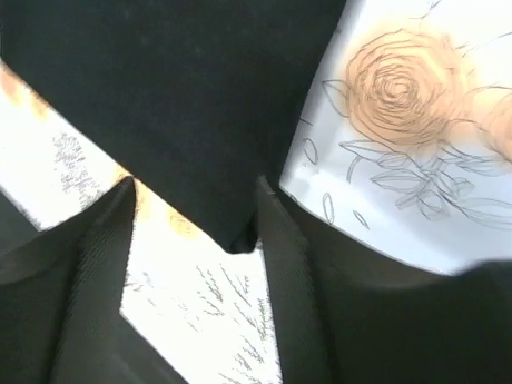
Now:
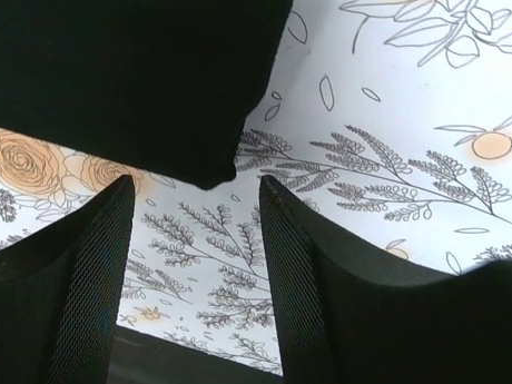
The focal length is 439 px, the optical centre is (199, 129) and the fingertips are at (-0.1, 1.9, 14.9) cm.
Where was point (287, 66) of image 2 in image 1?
[301, 178]
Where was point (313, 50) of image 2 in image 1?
[320, 171]
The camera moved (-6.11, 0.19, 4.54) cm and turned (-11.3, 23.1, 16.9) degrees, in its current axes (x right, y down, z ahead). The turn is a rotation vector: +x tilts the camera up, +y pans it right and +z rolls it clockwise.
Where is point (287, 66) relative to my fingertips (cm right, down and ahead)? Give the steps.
In image 1: (301, 178)
Lens distortion: small
Without the rotation = (301, 178) rotated by (11.3, -23.1, -16.9) degrees = (120, 86)
Disparity in x = 120 - 287 = -167 px
Pixels from centre = 120 - 199 = -79 px
Depth = (focal length × move right - pixels from centre × move ahead) / disparity = (439 × (-6.11) - (-79) × 4.54) / (-167) = (-2682.29 - (-358.66)) / (-167) = -2323.63 / (-167) = 13.9 cm
Right of the camera = (x - centre x) × depth / focal length = (287 - 199) × 13.9 / 439 = 2.8 cm
Down from the camera = (y - centre y) × depth / focal length = (66 - 129) × 13.9 / 439 = -2.0 cm
From the fingertips = (right, down, depth) - fingertips = (2.8, -2.0, 13.9) - (-0.1, 1.9, 14.9) = (2.9, -3.9, -1.0) cm
Between the fingers? no
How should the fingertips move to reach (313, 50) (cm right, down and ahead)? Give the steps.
In image 1: (320, 171)
Lens distortion: small
Without the rotation = (320, 171) rotated by (11.3, -23.1, -16.9) degrees = (136, 74)
Disparity in x = 136 - 313 = -177 px
Pixels from centre = 136 - 199 = -63 px
Depth = (focal length × move right - pixels from centre × move ahead) / disparity = (439 × (-6.11) - (-63) × 4.54) / (-177) = (-2682.29 - (-286.02)) / (-177) = -2396.27 / (-177) = 13.5 cm
Right of the camera = (x - centre x) × depth / focal length = (313 - 199) × 13.5 / 439 = 3.5 cm
Down from the camera = (y - centre y) × depth / focal length = (50 - 129) × 13.5 / 439 = -2.4 cm
From the fingertips = (right, down, depth) - fingertips = (3.5, -2.4, 13.5) - (-0.1, 1.9, 14.9) = (3.6, -4.3, -1.4) cm
Between the fingers? no
